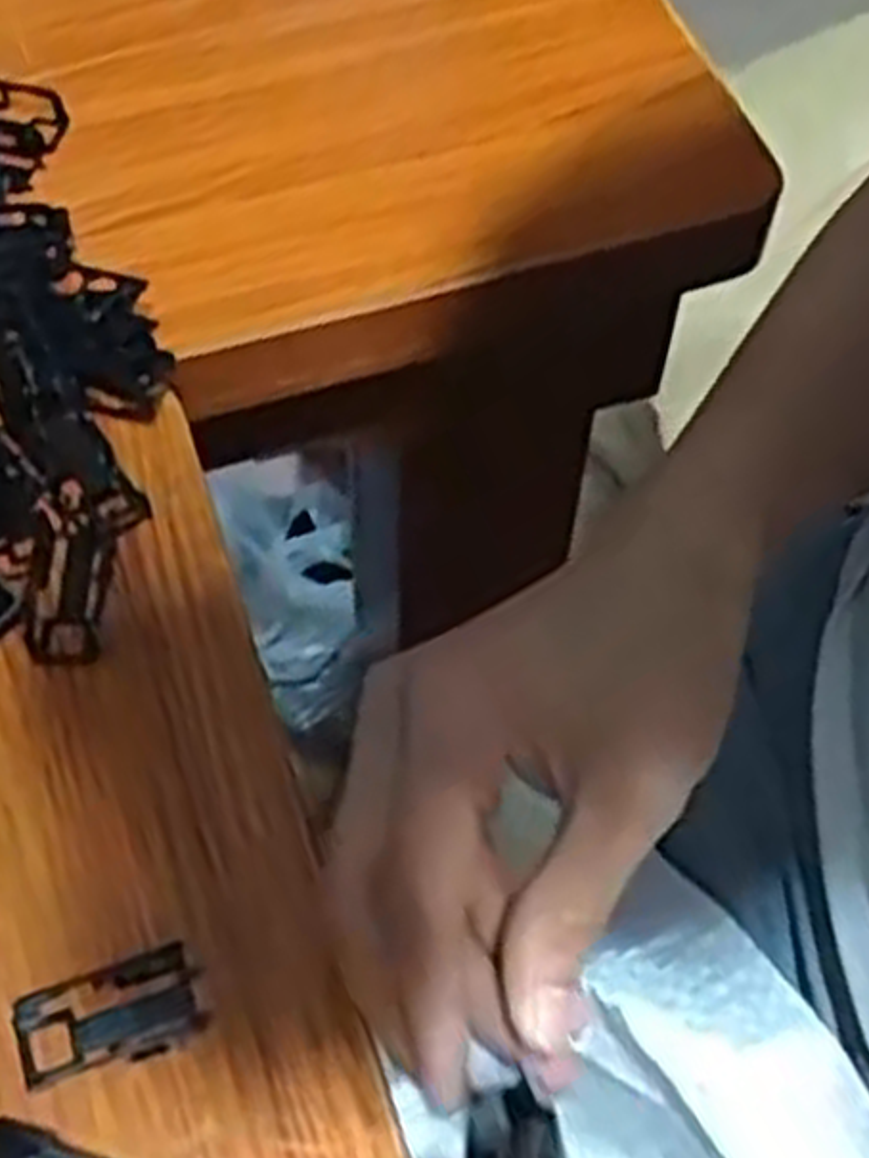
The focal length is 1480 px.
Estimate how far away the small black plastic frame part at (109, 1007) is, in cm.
31.9
